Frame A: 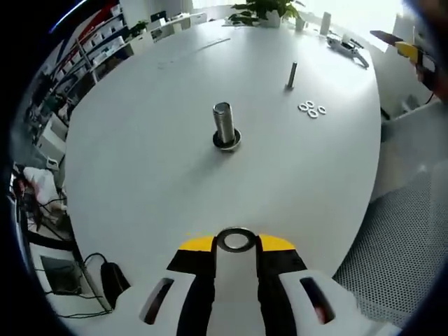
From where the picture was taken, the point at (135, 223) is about 16 cm away.
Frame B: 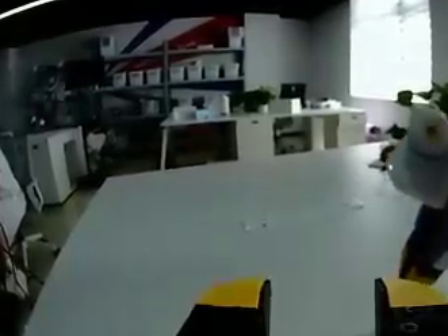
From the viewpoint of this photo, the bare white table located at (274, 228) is 63 cm away.
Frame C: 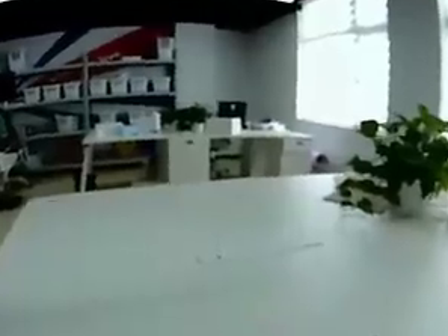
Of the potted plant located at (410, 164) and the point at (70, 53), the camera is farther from the point at (70, 53).
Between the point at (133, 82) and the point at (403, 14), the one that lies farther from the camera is the point at (133, 82).
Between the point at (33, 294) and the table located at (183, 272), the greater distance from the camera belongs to the table located at (183, 272).
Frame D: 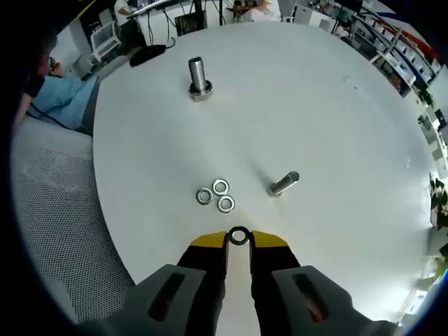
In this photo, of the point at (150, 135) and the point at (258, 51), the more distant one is the point at (258, 51).
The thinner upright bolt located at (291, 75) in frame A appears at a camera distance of 22 cm.
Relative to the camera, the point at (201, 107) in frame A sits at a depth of 24 cm.
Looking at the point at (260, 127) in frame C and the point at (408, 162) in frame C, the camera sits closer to the point at (408, 162) in frame C.
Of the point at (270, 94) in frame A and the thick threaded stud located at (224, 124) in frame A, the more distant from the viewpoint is the point at (270, 94) in frame A.
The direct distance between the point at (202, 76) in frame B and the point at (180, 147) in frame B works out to 168 cm.
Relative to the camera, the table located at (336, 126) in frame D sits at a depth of 20 cm.
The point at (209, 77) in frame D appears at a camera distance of 24 cm.
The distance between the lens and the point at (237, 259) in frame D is 14 cm.
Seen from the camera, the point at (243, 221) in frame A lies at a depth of 16 cm.
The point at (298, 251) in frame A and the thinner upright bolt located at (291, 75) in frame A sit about 29 cm from each other.
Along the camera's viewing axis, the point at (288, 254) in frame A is 7 cm out.
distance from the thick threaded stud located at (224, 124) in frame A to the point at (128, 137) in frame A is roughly 21 cm
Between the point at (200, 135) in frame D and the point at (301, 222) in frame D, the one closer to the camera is the point at (301, 222) in frame D.
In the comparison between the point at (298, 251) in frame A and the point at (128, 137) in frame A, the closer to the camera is the point at (298, 251) in frame A.
